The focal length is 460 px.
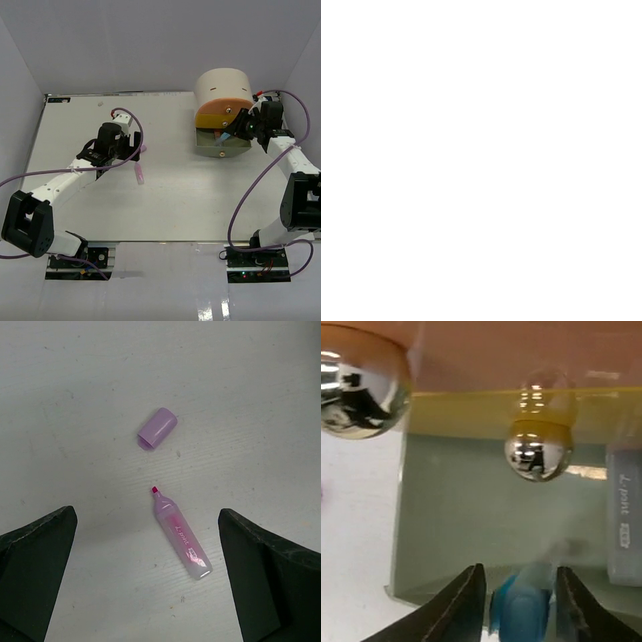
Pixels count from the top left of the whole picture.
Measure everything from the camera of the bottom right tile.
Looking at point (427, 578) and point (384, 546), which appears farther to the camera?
point (384, 546)

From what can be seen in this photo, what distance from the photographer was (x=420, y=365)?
0.346 ft

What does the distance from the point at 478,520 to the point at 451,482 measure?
0.087ft

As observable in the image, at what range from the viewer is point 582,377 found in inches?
3.78

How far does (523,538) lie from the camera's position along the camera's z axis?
277mm

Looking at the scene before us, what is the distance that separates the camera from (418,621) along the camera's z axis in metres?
0.096

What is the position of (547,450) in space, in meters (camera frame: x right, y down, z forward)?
(0.021, -0.010, 0.147)

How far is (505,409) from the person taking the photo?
0.453ft

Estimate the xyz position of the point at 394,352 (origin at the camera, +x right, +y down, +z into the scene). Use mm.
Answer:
(-16, -24, 93)

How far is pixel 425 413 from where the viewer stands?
16.6 cm

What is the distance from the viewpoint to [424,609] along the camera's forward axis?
10.4cm

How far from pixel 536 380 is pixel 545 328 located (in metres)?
0.029

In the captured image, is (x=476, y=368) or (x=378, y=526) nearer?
(x=476, y=368)

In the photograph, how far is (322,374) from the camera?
0.088 meters

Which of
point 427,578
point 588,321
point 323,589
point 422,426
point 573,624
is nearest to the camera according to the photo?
point 588,321

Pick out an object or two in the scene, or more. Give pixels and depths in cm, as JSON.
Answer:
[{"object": "grey marker", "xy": [628, 523], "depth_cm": 23.2}, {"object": "blue marker", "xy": [519, 617], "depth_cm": 12.3}]

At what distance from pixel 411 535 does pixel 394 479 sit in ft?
0.474

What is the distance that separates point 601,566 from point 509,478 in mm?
74
